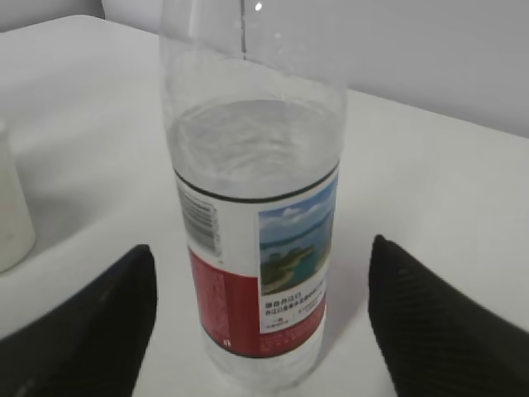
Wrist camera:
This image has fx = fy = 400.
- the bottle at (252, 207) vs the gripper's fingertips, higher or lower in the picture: higher
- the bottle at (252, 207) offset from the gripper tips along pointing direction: 2.3 centimetres
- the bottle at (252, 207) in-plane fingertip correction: 0.3 centimetres to the left; 0.9 centimetres up
